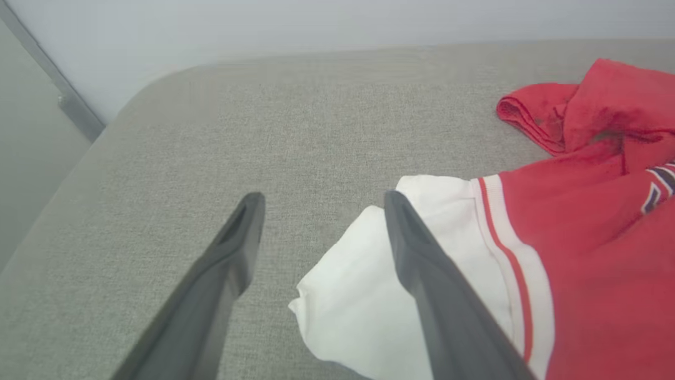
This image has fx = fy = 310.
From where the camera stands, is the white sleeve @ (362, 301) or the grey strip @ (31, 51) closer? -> white sleeve
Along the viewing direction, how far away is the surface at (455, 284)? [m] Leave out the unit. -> 0.070
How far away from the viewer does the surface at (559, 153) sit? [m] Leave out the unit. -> 0.227
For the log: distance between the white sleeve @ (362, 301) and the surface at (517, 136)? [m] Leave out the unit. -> 0.182
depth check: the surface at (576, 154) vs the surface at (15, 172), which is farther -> surface at (15, 172)
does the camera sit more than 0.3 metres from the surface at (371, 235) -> No.
